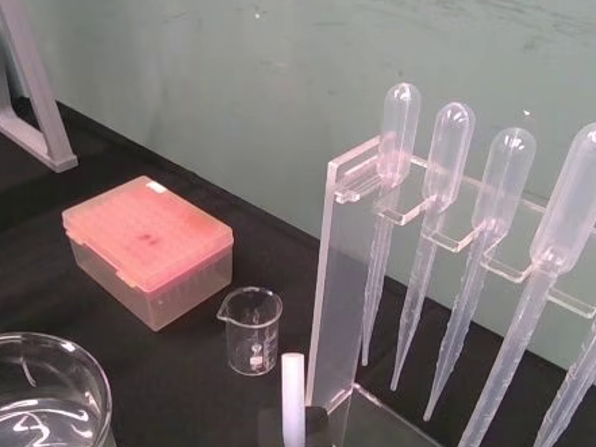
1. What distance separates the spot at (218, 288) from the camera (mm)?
around 424 mm
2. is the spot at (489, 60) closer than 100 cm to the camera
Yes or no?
yes
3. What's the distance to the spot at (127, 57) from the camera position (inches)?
around 41.0 in
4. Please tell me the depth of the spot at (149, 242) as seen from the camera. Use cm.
around 38.8 cm
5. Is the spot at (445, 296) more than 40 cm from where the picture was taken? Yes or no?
yes
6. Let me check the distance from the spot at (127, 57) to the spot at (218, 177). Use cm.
around 30.8 cm
